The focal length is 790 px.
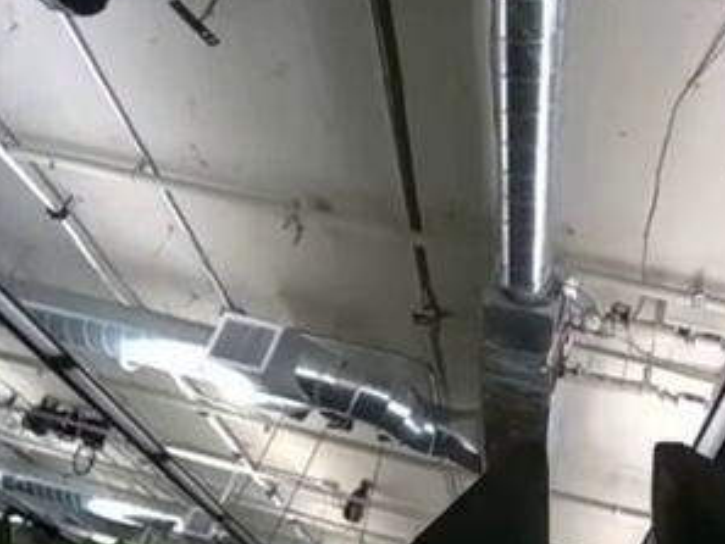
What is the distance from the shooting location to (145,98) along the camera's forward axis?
8.093ft

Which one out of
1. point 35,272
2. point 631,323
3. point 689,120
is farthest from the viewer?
point 35,272

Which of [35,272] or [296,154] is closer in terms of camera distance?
[296,154]

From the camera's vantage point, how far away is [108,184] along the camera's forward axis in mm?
2934

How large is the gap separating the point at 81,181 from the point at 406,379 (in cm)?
145.0

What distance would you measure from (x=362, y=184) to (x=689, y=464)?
7.819 ft

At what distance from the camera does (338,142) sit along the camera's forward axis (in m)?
2.330

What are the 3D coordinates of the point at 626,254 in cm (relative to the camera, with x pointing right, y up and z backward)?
(80.0, 5.6, -232.0)

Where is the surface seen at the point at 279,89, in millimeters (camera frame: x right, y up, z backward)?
(-204, 481, -2230)

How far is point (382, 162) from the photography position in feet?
7.647

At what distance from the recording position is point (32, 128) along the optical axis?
109.85 inches

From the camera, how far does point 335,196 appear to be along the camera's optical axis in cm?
254.7

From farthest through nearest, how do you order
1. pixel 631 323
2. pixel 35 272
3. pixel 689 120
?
pixel 35 272
pixel 631 323
pixel 689 120

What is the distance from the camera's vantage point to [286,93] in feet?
7.348

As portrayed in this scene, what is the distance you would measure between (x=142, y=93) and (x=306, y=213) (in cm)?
57.5

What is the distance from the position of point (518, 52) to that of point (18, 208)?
2305 mm

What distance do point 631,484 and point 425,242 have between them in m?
1.785

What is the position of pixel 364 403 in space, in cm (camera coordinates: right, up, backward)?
(2.0, -56.8, -343.9)

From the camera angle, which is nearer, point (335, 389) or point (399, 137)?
point (399, 137)

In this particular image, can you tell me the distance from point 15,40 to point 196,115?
495 millimetres

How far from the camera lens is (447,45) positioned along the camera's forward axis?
1.897m

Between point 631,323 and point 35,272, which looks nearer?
point 631,323

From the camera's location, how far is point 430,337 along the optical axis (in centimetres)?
309.2
